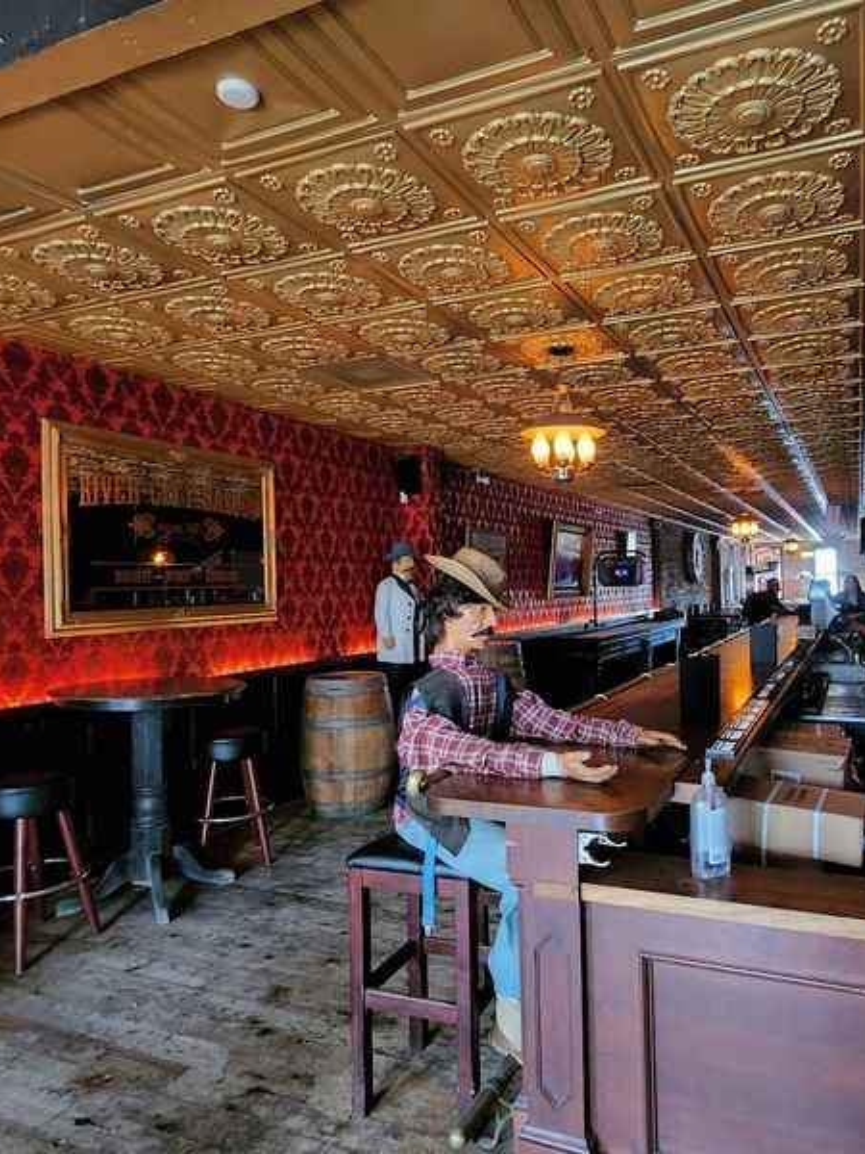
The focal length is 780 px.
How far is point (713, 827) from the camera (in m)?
1.771
